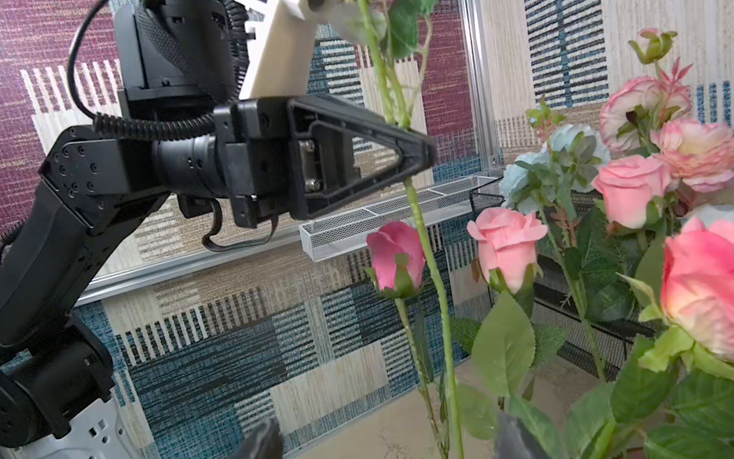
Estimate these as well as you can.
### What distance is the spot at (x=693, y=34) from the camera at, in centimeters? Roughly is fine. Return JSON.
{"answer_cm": 48}

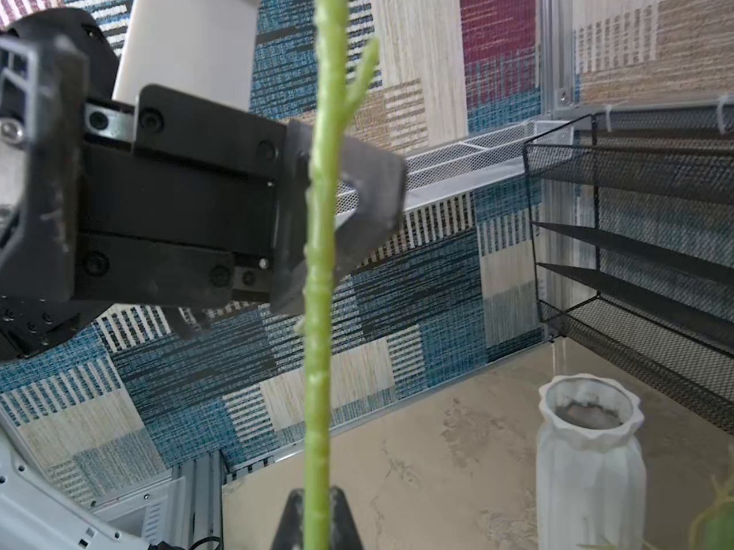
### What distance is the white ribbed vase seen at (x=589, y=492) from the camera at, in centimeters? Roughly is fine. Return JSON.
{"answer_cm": 32}

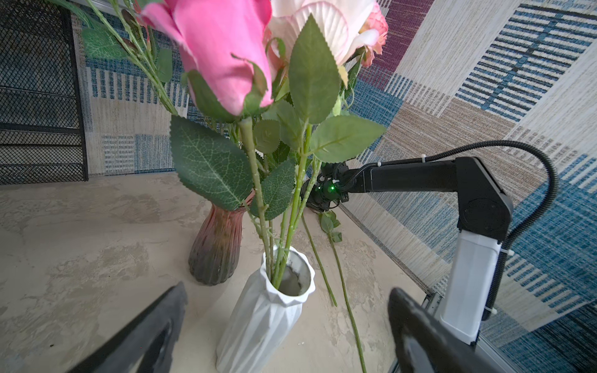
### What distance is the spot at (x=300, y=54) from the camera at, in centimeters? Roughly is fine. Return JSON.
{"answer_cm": 13}

